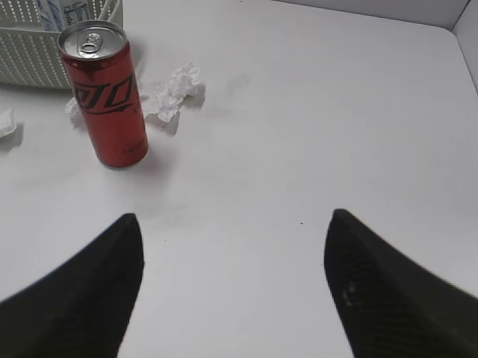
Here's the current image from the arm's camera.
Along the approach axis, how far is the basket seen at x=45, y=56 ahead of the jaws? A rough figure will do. That'd be 13 inches.
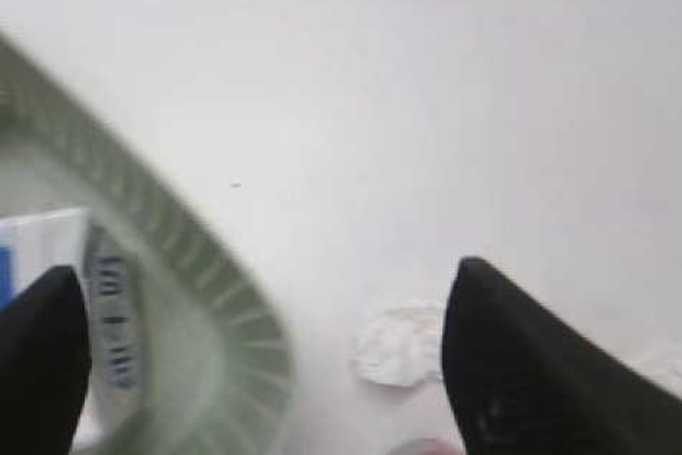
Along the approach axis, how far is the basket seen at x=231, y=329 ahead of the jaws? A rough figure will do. That'd be 7 inches.
